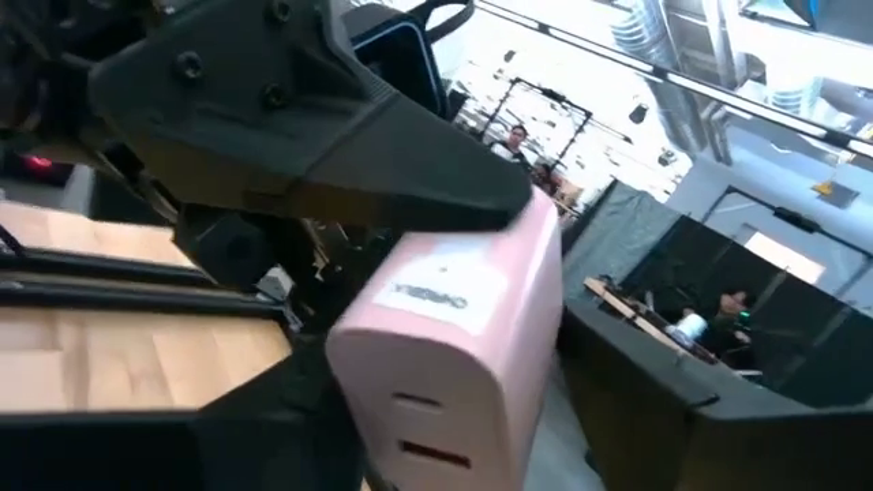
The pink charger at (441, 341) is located 0.05m from the end effector's fingertips.
